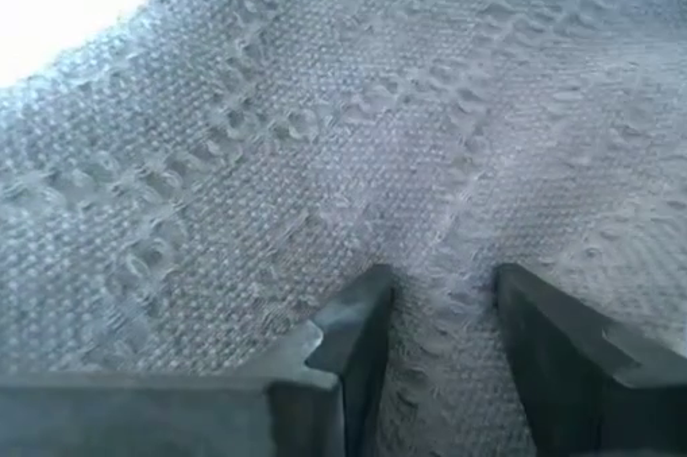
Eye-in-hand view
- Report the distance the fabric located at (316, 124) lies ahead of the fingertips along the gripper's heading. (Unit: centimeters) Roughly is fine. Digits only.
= 3
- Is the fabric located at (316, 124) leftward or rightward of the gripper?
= left
